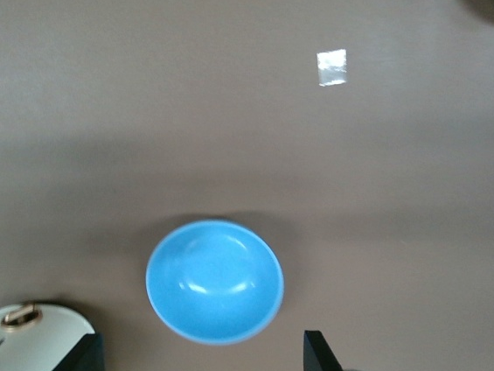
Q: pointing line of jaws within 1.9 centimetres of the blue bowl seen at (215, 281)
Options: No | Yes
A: No
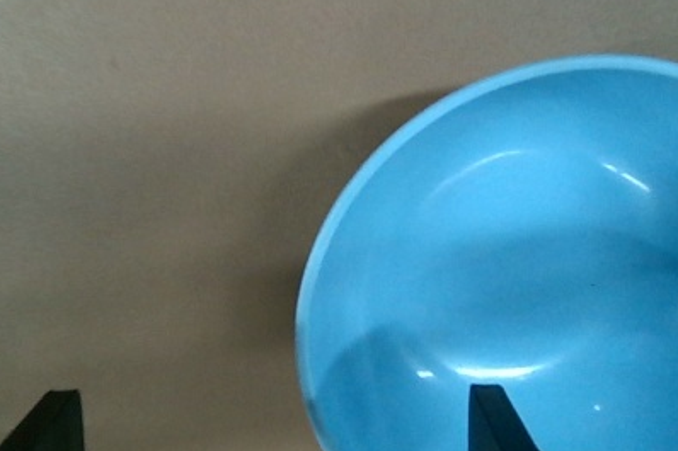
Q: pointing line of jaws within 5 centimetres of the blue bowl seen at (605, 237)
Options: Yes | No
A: No
